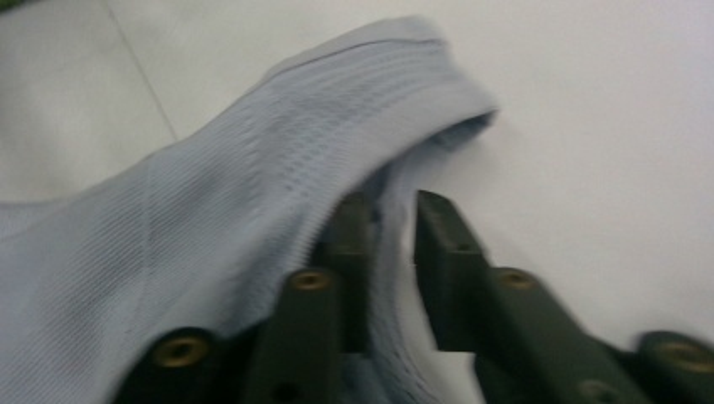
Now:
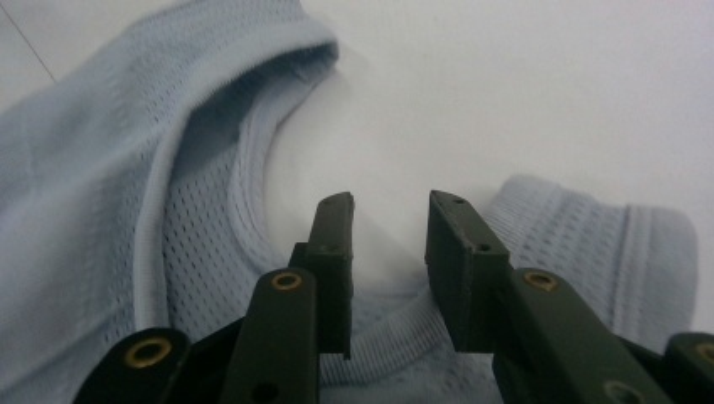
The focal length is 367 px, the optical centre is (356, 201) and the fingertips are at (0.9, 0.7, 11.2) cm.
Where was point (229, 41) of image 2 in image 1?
[388, 102]
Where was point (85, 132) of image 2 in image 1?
[211, 201]
